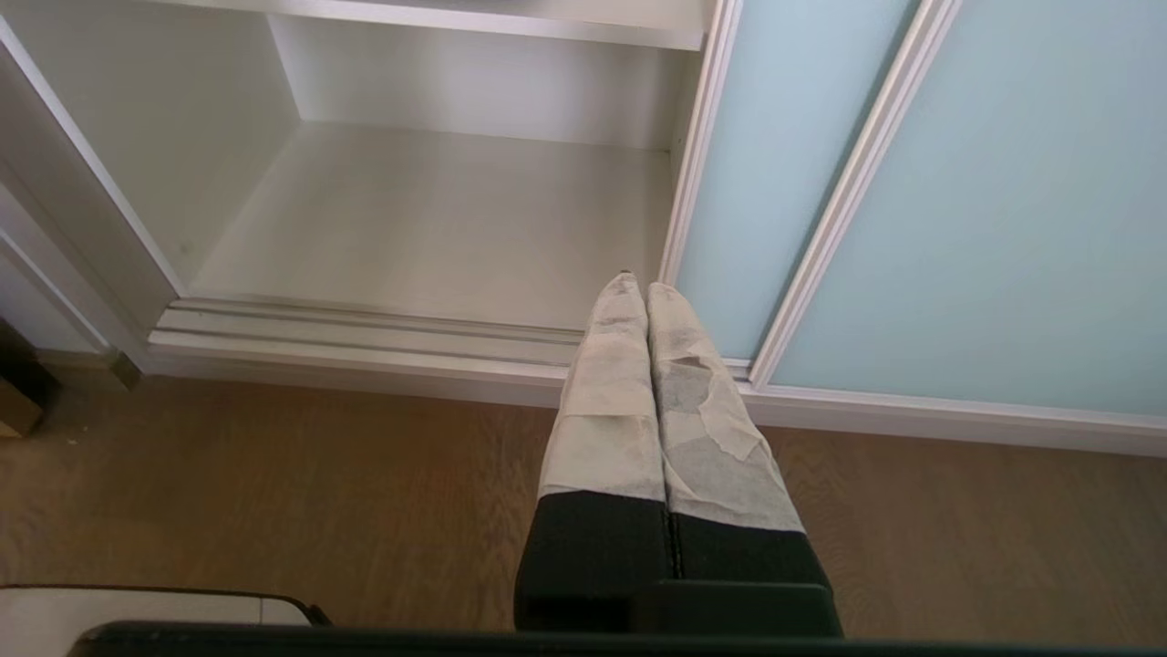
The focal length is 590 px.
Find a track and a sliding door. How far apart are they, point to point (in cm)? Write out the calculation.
Track: at (365, 332), depth ≈ 85.2 cm
Sliding door: at (775, 183), depth ≈ 60.0 cm
Offset across the image ≈ 53.7 cm
Depth offset = 85.2 - 60.0 = 25.2 cm
Total distance = √(offset across the image² + depth offset²) = √(53.7² + 25.2²) = 59.3 cm
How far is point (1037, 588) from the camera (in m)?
0.780
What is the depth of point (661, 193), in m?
1.042
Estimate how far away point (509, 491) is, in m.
0.778
